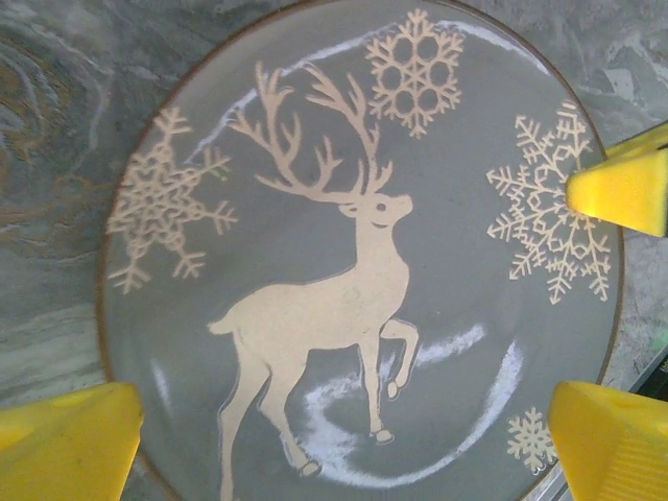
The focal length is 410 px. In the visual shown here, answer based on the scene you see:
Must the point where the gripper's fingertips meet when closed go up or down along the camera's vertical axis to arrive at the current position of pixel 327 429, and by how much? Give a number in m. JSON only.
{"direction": "down", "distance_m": 0.034}

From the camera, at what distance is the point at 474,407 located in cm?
19.0

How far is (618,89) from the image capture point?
0.264m

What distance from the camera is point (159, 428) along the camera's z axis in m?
0.135

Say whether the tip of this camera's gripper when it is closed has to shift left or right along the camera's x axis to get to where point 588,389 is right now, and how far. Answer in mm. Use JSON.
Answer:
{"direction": "right", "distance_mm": 49}

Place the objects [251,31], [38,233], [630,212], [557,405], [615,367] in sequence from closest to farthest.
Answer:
1. [557,405]
2. [38,233]
3. [251,31]
4. [630,212]
5. [615,367]

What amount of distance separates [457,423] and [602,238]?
11.8 cm

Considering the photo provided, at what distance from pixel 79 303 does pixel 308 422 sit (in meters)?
0.090

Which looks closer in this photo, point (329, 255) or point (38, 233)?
point (38, 233)

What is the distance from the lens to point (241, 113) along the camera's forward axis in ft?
0.466

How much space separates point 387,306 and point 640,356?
0.802ft

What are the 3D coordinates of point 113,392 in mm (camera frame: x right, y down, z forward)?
(-47, 29, 84)

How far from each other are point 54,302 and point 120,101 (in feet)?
0.216

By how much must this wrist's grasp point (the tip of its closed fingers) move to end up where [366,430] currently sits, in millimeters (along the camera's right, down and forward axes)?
(10, 38, 73)

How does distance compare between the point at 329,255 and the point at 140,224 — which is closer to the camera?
the point at 140,224

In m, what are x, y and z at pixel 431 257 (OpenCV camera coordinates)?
(0.040, 0.003, 0.179)

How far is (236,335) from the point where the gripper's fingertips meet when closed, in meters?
0.063

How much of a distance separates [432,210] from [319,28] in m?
0.085

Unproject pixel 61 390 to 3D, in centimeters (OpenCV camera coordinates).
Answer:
(-8.7, 4.4, 12.6)

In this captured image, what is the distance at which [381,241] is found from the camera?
0.168 meters

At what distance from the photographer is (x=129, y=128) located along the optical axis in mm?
131

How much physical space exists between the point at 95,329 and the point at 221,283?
4.2 cm

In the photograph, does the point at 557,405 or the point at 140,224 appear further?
the point at 140,224

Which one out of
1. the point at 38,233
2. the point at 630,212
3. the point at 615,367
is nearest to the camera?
the point at 38,233

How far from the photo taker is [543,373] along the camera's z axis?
0.676ft

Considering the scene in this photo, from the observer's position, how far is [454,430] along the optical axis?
0.185m

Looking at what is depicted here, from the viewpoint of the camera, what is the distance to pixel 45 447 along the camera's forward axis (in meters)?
0.066
